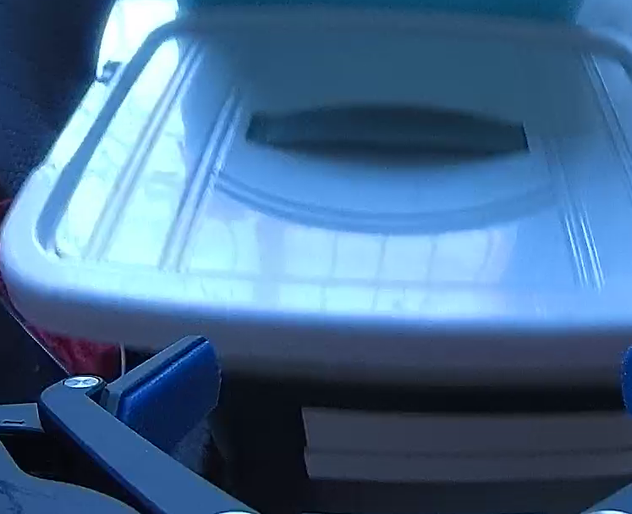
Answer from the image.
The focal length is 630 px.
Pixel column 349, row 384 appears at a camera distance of 23 cm.
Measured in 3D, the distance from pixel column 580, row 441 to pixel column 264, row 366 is 13 cm.
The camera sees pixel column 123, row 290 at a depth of 22 cm.
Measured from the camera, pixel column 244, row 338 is 22 cm away.
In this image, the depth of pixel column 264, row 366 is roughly 22 cm.
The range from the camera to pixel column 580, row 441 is 23 cm.
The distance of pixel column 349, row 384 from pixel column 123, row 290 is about 9 cm.
